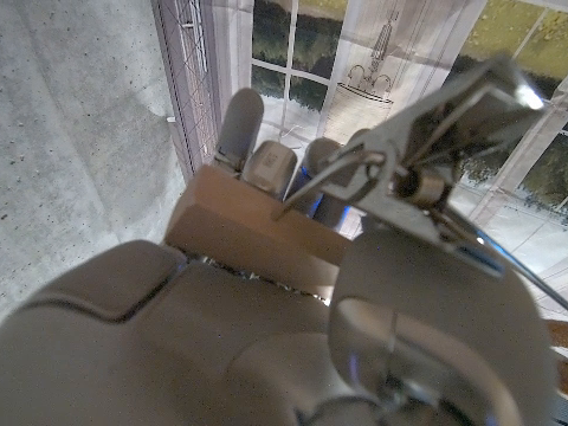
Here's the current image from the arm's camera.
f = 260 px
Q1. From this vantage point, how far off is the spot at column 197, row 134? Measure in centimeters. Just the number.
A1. 71.4

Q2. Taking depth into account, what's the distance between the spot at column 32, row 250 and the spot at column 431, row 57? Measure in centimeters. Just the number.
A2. 81.4

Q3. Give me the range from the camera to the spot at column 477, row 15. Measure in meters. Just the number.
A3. 0.390

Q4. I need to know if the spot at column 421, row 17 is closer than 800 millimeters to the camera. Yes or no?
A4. Yes

